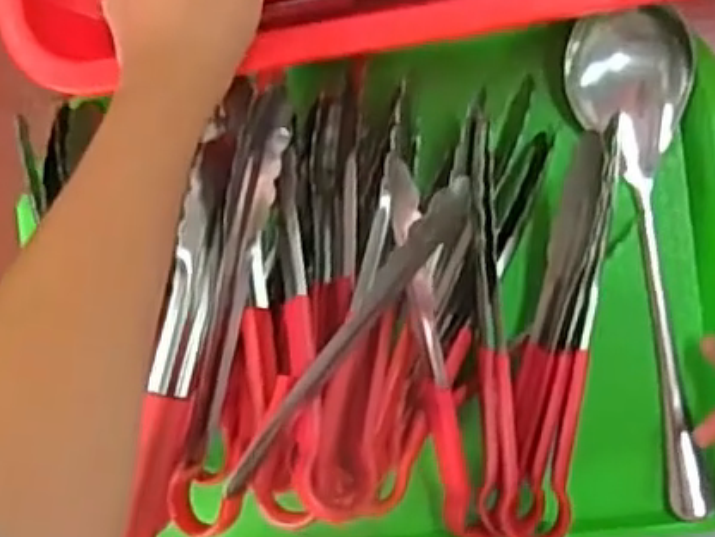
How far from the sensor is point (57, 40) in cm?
53.1

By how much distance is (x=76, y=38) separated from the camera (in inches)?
21.38

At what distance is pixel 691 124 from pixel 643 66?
49 millimetres

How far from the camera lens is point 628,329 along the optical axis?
0.562 metres

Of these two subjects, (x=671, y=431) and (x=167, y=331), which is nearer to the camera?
(x=167, y=331)

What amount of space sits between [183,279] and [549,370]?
0.201m

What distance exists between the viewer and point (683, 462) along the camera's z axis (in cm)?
56.3

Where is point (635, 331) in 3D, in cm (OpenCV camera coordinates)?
(15.9, 3.6, 56.2)

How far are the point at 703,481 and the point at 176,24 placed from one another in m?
0.381

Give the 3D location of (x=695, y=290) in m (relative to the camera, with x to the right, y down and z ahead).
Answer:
(0.191, 0.012, 0.556)

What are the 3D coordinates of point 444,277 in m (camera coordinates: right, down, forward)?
(0.048, 0.005, 0.549)

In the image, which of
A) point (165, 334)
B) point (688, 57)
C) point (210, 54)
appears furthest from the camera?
point (688, 57)

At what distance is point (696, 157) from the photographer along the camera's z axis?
21.60 inches

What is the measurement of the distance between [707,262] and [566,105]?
4.60 inches

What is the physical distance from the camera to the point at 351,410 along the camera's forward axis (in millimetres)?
506

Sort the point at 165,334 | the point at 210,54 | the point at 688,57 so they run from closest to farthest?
the point at 210,54 → the point at 165,334 → the point at 688,57

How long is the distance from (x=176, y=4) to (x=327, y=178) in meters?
0.133

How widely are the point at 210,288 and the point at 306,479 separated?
106mm

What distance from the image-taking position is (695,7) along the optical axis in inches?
23.95

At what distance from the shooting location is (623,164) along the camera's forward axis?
1.797 ft

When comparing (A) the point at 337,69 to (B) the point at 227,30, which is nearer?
(B) the point at 227,30

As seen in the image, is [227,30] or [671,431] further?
[671,431]

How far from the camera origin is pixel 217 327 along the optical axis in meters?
0.499
